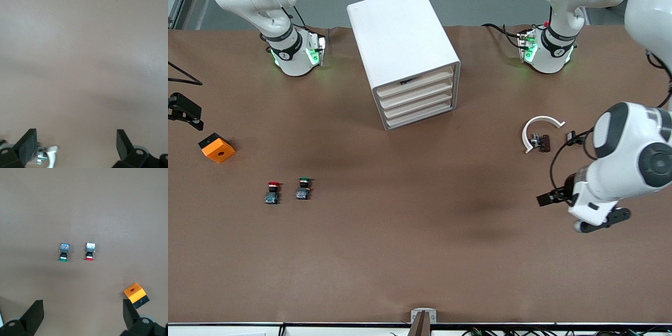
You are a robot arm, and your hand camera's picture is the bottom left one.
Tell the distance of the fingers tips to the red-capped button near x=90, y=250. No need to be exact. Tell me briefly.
42 centimetres from the fingertips.
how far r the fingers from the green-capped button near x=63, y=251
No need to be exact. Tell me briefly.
Estimated at 43 centimetres.
